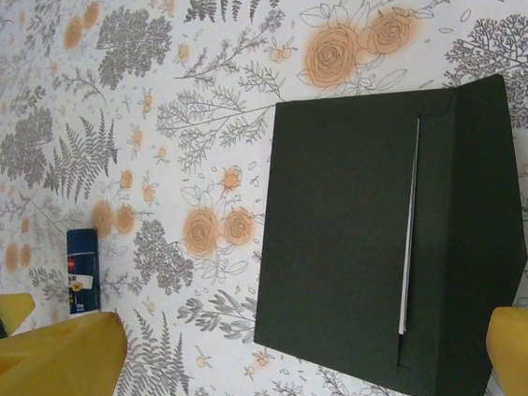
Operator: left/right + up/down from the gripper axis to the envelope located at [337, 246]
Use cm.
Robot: 2.2 centimeters right, then 6.1 centimeters down
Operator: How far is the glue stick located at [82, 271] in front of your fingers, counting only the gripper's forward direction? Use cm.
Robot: 22.5 centimeters
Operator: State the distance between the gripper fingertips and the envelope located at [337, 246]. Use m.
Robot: 0.144 meters
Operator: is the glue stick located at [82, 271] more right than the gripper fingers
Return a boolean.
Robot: false
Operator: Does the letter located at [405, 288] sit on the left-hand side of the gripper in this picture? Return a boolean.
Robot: false
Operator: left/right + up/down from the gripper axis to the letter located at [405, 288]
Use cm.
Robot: 5.9 centimeters right, then 6.8 centimeters down
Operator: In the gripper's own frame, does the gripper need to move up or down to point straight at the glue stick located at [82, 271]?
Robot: down
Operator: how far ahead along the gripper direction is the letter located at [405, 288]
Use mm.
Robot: 95 millimeters
